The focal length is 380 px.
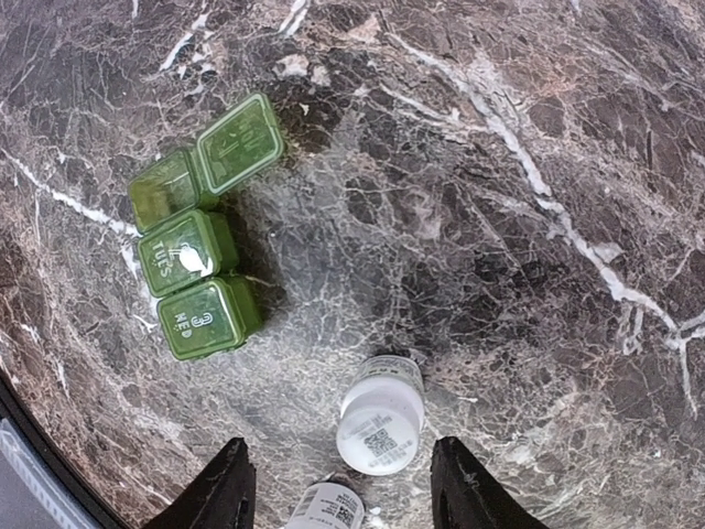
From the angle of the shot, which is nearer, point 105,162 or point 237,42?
point 237,42

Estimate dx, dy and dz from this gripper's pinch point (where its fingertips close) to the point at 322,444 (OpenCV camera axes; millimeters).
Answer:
(-10, 33, 71)

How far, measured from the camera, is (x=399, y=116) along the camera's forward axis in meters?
0.14

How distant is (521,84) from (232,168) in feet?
0.40

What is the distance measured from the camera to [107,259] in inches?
7.41

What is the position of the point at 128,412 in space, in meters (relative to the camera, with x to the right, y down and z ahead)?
(-0.132, 0.091, 0.196)

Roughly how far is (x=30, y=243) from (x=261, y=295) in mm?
199

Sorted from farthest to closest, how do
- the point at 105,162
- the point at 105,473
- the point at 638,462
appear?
the point at 105,473 → the point at 105,162 → the point at 638,462

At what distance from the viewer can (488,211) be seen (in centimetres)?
13.8

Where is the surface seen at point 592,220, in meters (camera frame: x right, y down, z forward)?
(0.100, -0.018, 0.128)

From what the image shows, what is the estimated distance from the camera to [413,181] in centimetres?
14.5

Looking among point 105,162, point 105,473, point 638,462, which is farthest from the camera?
point 105,473

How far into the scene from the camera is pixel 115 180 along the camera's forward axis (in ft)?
0.60

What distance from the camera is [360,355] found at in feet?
0.51

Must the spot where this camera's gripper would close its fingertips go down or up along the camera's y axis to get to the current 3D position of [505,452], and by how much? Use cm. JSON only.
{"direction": "down", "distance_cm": 3.2}

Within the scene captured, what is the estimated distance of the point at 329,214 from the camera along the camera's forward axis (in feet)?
0.51

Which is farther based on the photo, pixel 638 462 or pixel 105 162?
pixel 105 162

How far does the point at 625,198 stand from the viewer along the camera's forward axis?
4.84 inches

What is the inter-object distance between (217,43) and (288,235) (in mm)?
106

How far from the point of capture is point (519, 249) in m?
0.14

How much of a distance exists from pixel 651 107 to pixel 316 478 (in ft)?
0.77

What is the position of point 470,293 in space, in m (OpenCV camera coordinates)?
(0.051, 0.011, 0.143)

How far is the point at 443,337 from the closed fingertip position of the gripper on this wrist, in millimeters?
71

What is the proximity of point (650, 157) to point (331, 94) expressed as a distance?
140 mm

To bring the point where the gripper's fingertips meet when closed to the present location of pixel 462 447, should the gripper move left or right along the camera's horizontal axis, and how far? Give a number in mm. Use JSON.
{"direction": "right", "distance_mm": 29}

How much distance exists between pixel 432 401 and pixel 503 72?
141mm

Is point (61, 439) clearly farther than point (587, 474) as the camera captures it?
Yes
